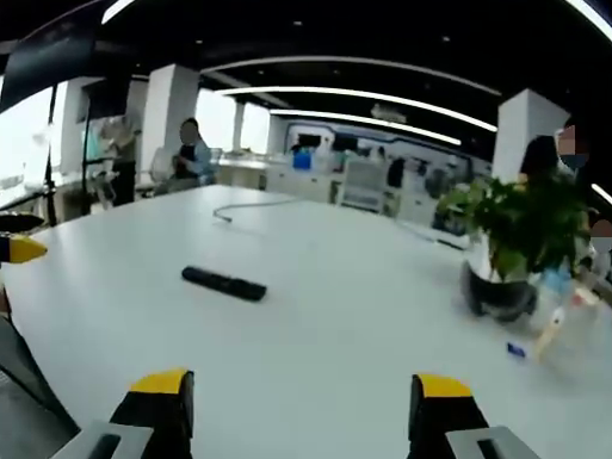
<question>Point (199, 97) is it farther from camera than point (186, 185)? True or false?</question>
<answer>true</answer>
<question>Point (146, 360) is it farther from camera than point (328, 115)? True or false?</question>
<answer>false</answer>
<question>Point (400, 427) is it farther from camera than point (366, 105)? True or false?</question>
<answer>false</answer>
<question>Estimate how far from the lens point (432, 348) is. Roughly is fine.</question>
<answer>30 centimeters</answer>
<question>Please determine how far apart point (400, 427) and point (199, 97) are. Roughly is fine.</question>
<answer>532 centimeters</answer>
